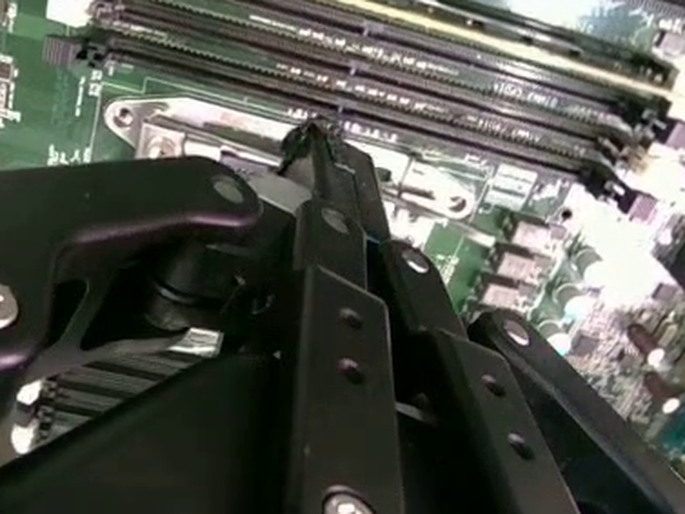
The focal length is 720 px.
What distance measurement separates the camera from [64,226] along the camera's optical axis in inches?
3.44

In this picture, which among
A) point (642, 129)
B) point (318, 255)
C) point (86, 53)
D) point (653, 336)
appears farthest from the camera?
point (653, 336)

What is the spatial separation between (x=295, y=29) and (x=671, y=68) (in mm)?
92

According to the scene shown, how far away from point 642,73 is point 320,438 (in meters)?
0.147

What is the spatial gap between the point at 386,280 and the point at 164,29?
3.65 inches

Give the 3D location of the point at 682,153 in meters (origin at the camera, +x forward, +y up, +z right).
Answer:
(0.195, 0.027, 0.088)

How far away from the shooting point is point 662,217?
21.5cm

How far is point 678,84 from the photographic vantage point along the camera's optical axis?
0.574 feet

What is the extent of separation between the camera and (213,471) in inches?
2.89

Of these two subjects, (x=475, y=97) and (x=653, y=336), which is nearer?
(x=475, y=97)

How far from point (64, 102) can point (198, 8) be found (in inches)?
1.77

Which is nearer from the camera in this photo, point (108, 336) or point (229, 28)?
point (108, 336)

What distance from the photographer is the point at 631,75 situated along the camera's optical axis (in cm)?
18.5

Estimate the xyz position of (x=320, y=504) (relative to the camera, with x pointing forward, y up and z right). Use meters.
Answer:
(0.066, -0.022, -0.002)

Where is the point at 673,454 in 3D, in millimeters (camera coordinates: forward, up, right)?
(261, -68, 113)

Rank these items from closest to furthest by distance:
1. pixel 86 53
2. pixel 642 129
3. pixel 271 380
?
pixel 271 380, pixel 86 53, pixel 642 129

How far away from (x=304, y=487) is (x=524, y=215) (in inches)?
6.15

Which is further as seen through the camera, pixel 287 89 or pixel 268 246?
pixel 287 89

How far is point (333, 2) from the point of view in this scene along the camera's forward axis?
17.3cm

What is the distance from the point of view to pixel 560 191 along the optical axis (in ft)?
0.684

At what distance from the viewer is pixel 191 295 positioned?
0.362ft

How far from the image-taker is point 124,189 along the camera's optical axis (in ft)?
0.330

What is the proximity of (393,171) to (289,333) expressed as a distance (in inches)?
4.46
